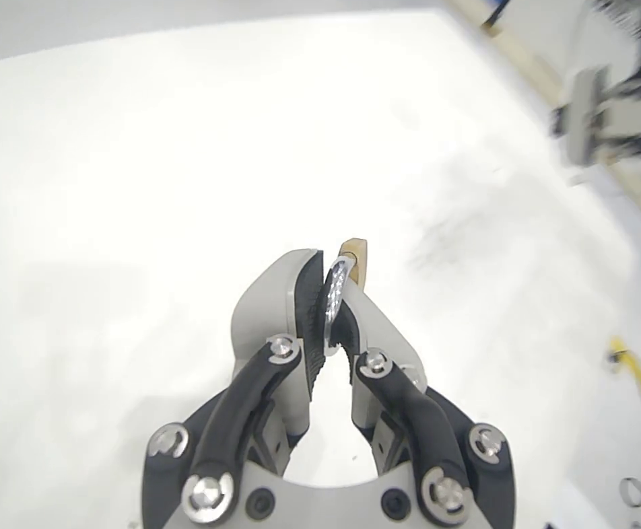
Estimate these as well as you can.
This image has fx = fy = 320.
- further back: the silver shackle at (334, 293) or the point at (212, 21): The point at (212, 21).
- further back: the point at (145, 354) or the point at (150, 225): The point at (150, 225).
- further back: the point at (415, 233) or the point at (4, 334): The point at (415, 233).
